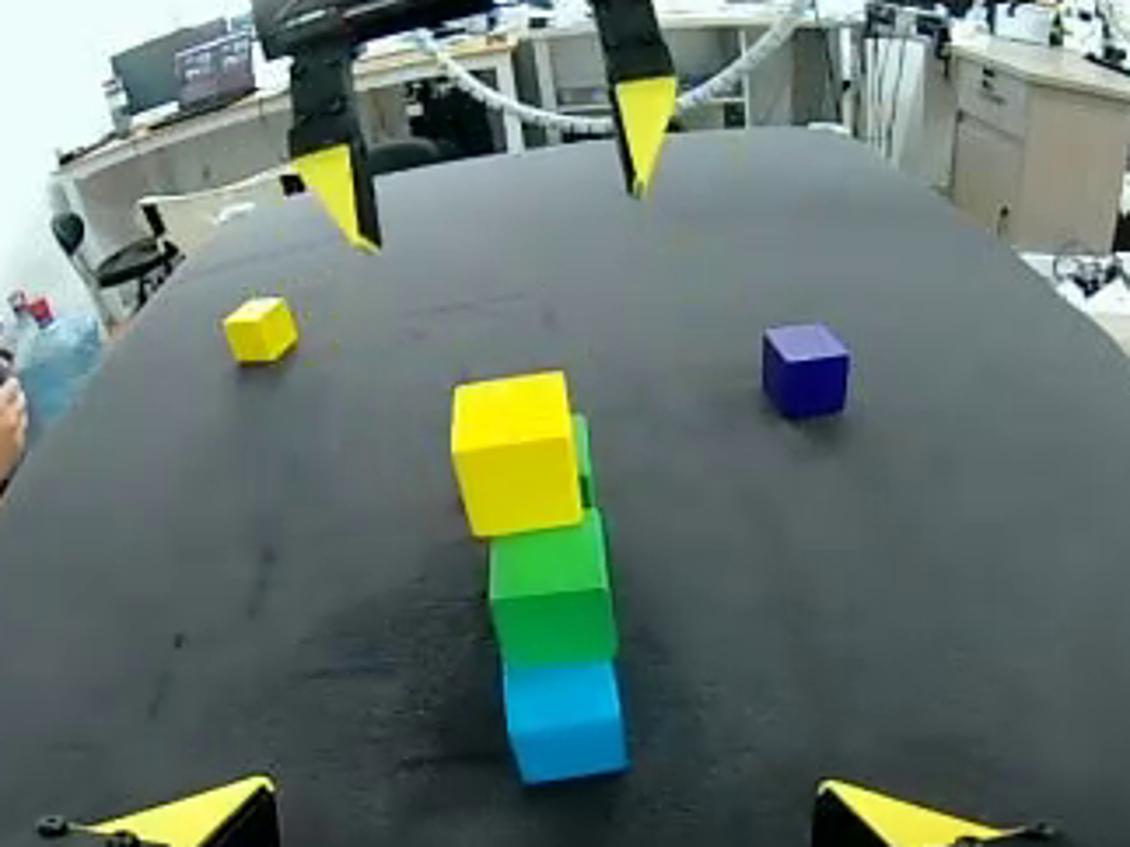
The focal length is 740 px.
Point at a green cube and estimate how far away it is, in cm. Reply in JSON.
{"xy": [551, 596], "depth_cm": 18.3}
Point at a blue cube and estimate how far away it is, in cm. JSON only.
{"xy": [806, 365], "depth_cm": 29.7}
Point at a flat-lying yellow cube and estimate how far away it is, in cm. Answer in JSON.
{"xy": [264, 330], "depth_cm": 41.5}
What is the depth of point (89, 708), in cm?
24.6
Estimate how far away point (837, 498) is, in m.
0.28
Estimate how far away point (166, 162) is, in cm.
261.1
